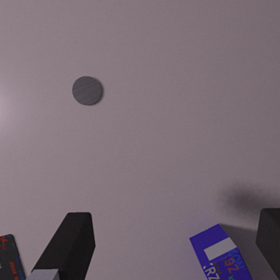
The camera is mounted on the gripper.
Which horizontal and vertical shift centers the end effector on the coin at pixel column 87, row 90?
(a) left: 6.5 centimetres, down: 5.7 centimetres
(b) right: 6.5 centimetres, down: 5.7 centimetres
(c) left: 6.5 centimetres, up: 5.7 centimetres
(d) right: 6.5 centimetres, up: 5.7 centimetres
c
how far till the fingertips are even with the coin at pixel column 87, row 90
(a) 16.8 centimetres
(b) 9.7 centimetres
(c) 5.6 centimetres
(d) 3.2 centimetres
b
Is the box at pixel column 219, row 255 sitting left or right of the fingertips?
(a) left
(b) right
b
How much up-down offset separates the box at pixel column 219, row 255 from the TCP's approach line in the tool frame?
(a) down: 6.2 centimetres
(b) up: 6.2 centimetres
a
